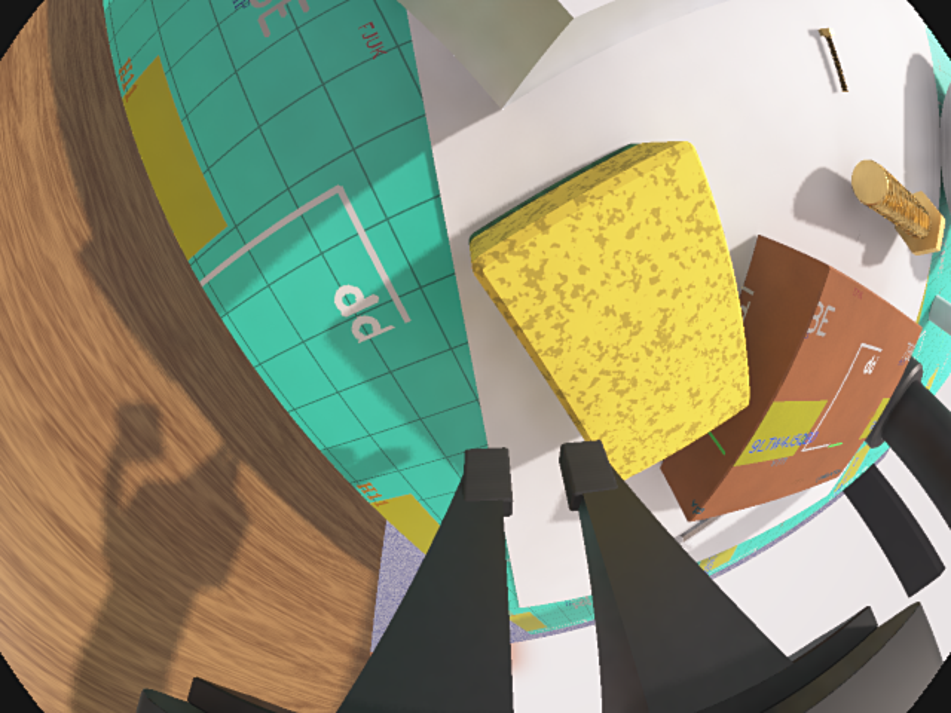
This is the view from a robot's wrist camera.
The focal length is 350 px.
With respect to the gripper, is the box at x=797, y=385 located on the left or on the right? Return JSON.
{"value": "right"}
lateral delta fingertips to point x=346, y=147
Report lengths in meters. Return JSON. Use signs: + is left.
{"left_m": 0.049}
How would you describe where the sponge at x=624, y=300 is, relative to the fingers, on all three gripper axes in meters? Return JSON. Use signs: + is left and down and forward.
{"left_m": -0.017, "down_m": -0.039, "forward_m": 0.005}
